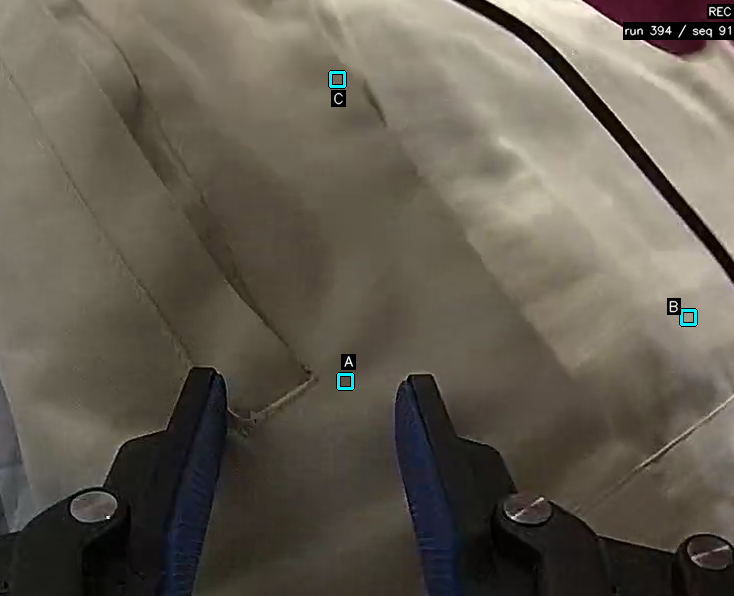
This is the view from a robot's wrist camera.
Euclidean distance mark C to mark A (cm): 10
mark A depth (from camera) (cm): 14
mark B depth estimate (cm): 20
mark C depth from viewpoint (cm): 19
